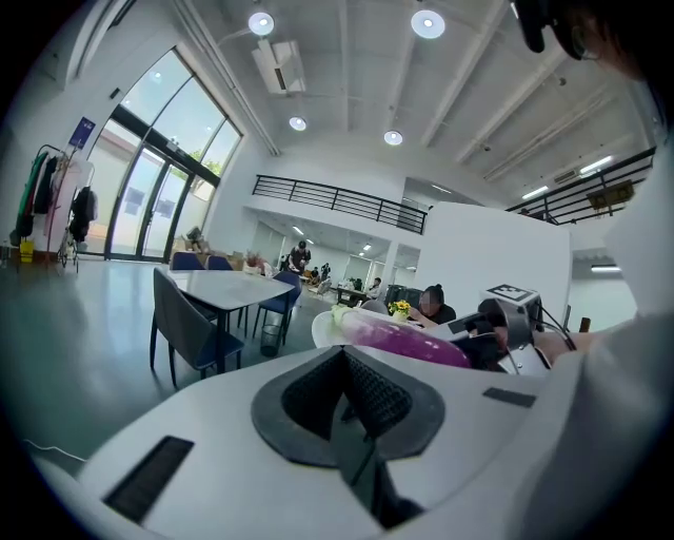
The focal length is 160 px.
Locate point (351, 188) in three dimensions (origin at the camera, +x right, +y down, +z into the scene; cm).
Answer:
(38.8, -267.2, 498.9)

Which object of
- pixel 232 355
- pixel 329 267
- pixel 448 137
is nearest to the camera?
pixel 232 355

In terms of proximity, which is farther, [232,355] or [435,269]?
[435,269]

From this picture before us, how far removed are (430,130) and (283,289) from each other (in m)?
6.38

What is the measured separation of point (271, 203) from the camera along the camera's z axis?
16.141 feet

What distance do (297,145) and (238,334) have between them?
644.9 centimetres

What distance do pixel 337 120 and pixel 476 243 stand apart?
5.79 m

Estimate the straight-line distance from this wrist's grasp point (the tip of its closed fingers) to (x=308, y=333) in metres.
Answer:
2.46

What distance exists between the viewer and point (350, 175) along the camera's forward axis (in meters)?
4.99

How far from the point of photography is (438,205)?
13.305 ft

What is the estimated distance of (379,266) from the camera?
842.7cm

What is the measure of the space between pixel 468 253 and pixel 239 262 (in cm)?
594.5

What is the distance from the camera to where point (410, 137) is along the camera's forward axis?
4.62 metres

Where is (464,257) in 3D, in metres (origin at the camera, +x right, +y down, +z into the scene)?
(2.588, -0.215, 2.801)

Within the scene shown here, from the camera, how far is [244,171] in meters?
4.42

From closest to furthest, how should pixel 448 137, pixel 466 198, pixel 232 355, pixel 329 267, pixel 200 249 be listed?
pixel 232 355
pixel 200 249
pixel 448 137
pixel 466 198
pixel 329 267

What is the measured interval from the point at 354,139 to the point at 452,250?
5024mm

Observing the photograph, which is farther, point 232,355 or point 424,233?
point 424,233

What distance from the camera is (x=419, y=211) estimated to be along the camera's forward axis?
4830 mm

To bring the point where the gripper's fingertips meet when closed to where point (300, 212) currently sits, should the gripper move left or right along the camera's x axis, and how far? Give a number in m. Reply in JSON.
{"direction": "left", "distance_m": 1.245}

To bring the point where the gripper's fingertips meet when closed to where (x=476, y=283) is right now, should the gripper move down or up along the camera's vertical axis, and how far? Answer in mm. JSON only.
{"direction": "down", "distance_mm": 221}

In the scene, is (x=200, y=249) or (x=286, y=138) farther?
(x=286, y=138)

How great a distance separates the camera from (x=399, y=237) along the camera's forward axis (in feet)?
15.44

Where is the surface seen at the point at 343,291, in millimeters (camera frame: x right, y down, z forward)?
(97, 525, 3555)

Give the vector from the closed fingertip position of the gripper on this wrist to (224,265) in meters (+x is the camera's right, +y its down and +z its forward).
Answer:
(-1.319, -0.088, 1.488)

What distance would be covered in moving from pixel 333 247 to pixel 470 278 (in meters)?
6.47

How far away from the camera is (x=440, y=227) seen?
150.48 inches
